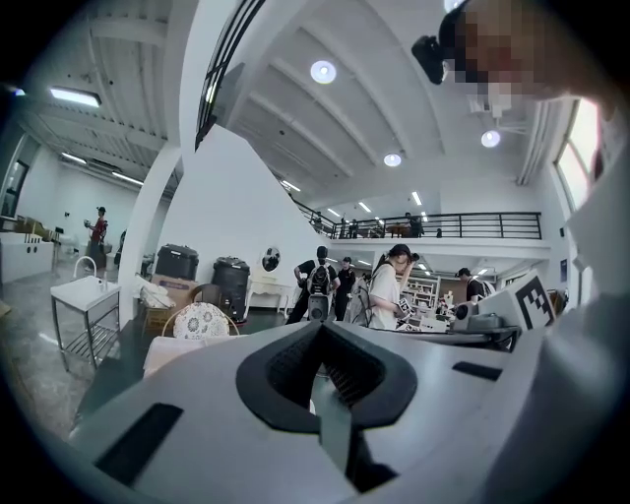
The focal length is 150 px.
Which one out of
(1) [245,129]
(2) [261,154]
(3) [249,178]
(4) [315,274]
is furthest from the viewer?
(2) [261,154]

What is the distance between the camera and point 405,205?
666.8cm

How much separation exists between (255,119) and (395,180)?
19.450 feet

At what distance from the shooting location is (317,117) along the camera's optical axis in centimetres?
412.4

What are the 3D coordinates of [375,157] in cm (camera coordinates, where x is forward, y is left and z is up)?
(532.8, -244.3, 379.1)

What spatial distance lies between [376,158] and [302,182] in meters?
4.007

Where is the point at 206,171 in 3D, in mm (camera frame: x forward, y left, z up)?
(2229, 2067, 1469)

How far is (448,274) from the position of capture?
6352 mm

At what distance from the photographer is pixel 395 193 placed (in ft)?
19.845

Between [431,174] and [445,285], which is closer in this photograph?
[431,174]

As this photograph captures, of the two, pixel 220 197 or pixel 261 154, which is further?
pixel 261 154

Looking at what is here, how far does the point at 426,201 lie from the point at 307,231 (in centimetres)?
599.7

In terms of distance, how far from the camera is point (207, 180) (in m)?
2.259

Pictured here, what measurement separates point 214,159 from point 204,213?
1.084 metres

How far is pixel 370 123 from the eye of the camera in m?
3.950

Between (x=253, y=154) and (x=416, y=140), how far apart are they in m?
5.259

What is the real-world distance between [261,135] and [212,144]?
370.0cm

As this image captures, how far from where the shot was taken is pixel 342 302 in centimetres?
319.0

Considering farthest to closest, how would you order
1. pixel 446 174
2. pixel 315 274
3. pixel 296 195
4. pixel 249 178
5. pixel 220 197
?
1. pixel 296 195
2. pixel 446 174
3. pixel 249 178
4. pixel 220 197
5. pixel 315 274

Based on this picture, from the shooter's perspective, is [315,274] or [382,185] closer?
[315,274]

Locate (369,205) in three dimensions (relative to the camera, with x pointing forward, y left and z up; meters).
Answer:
(7.412, -2.811, 2.349)

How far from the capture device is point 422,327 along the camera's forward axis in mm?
1607

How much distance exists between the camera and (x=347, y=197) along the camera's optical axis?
6856 millimetres
